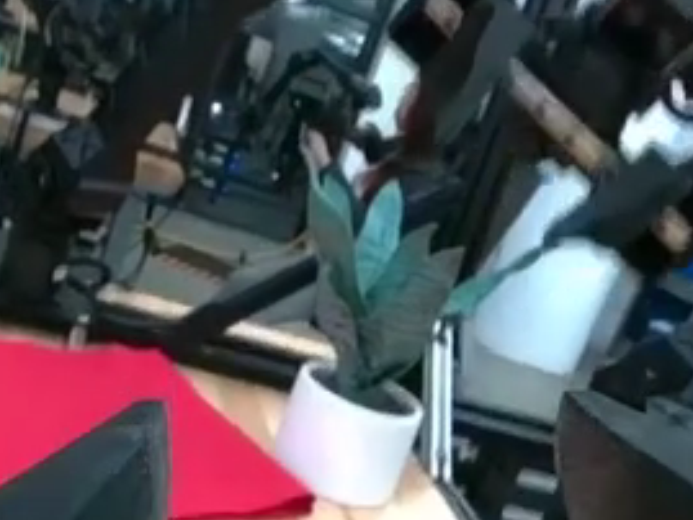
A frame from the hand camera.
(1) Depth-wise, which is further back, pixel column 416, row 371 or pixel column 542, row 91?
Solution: pixel column 416, row 371
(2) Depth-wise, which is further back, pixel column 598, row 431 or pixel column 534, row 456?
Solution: pixel column 534, row 456
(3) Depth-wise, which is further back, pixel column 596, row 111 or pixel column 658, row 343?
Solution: pixel column 658, row 343
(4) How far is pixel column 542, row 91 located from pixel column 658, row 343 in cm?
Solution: 53 cm
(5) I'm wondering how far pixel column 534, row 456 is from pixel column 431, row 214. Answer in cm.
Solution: 28 cm
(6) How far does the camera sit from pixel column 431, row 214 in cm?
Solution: 77 cm
